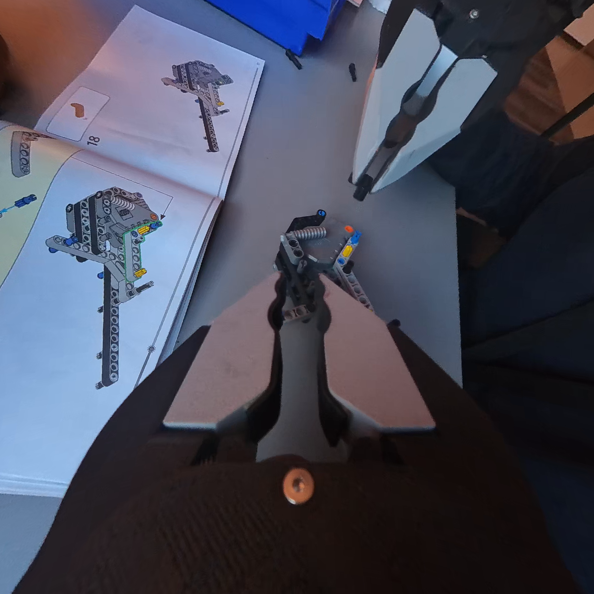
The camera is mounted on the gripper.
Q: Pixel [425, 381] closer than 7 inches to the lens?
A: Yes
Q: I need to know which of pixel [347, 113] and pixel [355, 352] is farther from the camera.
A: Farther: pixel [347, 113]
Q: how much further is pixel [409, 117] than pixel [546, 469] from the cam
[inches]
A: Estimated 1.8 inches.
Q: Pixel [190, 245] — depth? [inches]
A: 6.7 inches from the camera.
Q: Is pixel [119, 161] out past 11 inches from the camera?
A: No
